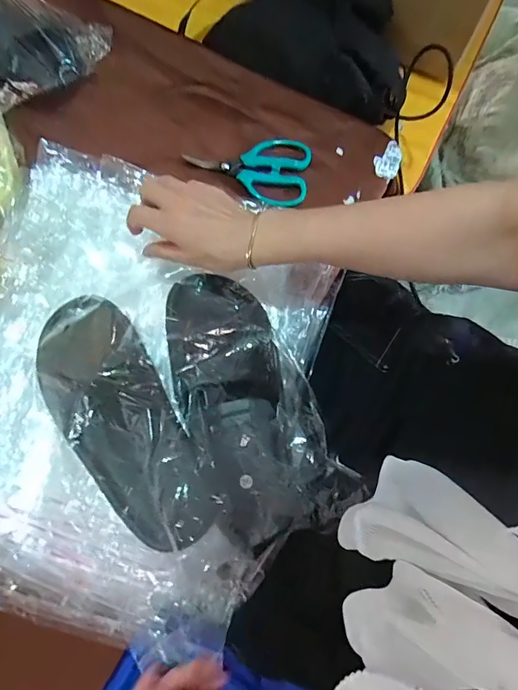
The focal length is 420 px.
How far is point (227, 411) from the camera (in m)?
0.366
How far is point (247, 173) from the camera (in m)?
0.503
